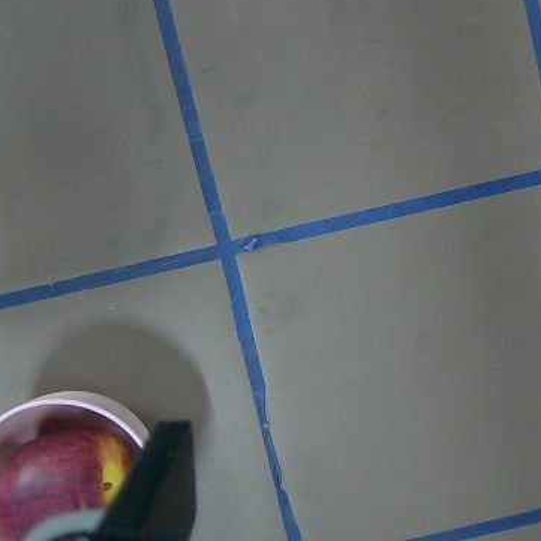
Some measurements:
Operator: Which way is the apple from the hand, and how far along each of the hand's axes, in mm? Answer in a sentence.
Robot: In the end effector's own frame, reaching the apple takes a move of 185 mm left, 142 mm down and 242 mm forward.
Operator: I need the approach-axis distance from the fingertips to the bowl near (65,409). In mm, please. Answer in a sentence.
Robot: Along where the gripper points, the separation between its tips and the bowl is 279 mm.
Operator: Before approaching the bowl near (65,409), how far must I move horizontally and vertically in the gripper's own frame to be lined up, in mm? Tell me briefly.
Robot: Shift 200 mm left and 120 mm down.
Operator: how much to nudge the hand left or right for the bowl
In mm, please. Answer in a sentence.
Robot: The left/right displacement of the bowl relative to the tool tip is 200 mm left.
